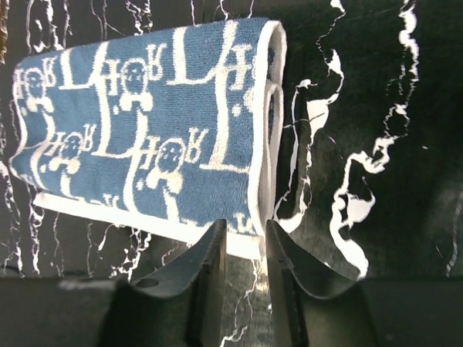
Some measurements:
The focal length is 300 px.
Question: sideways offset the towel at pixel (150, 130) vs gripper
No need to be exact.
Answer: 7 cm left

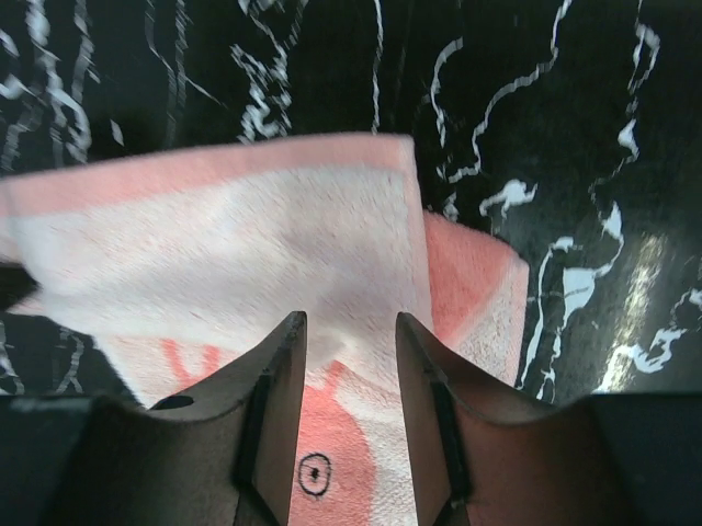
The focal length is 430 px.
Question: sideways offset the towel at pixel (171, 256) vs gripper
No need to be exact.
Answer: 8 cm left

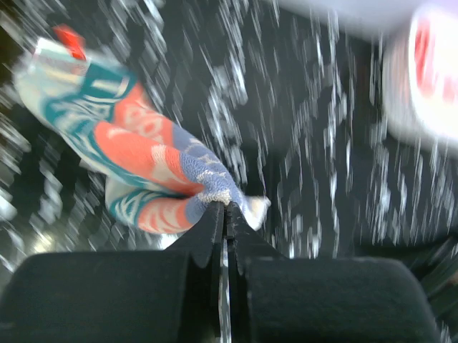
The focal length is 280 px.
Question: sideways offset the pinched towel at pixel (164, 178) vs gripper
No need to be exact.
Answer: 3 cm left

